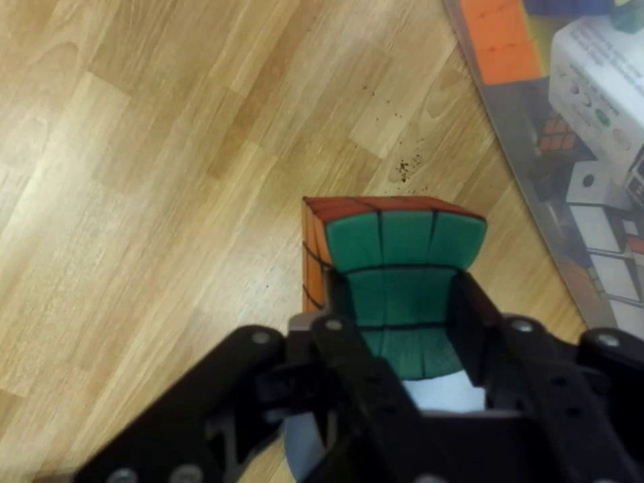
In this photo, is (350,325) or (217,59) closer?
(350,325)

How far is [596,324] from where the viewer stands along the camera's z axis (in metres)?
0.33

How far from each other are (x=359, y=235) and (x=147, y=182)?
0.547 feet

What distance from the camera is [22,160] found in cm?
26.1

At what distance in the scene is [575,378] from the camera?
0.10 metres

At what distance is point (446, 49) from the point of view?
0.29 meters

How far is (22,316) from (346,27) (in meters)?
0.25

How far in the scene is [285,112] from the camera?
11.02 inches

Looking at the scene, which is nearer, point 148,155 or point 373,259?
point 373,259

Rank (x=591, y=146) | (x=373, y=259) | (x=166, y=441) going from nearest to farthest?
(x=166, y=441) < (x=373, y=259) < (x=591, y=146)

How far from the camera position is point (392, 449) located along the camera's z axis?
76 millimetres

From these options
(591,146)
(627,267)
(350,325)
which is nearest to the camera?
(350,325)

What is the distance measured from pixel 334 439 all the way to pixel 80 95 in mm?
235

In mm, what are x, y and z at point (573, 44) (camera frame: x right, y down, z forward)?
(102, -80, 203)

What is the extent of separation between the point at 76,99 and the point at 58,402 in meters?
0.18

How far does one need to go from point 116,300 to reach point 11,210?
0.07 metres

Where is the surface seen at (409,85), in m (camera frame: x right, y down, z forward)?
(0.051, -0.091, 0.288)

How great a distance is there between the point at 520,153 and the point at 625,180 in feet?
0.26

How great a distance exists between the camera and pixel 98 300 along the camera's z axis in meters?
0.29

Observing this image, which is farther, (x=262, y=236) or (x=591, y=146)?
(x=262, y=236)

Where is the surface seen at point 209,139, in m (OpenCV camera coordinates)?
(-0.063, -0.058, 0.276)

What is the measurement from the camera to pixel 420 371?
168 mm

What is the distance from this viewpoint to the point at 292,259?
0.30 meters
